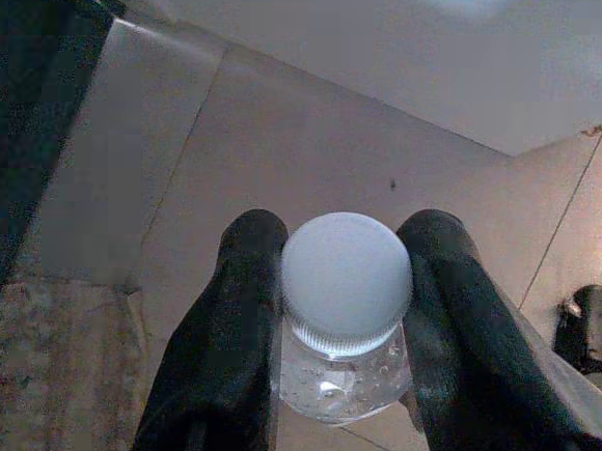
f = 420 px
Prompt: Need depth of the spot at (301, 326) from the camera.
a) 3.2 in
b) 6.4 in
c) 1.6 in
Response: a

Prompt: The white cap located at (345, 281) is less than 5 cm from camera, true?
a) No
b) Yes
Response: a

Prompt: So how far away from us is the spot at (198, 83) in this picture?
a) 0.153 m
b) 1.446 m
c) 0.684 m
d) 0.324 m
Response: c

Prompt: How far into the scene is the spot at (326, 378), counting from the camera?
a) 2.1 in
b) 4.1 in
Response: b

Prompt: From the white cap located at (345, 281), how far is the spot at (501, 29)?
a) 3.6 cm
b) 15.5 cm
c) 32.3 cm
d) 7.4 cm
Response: c

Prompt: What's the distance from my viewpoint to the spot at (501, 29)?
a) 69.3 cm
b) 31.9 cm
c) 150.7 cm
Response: b

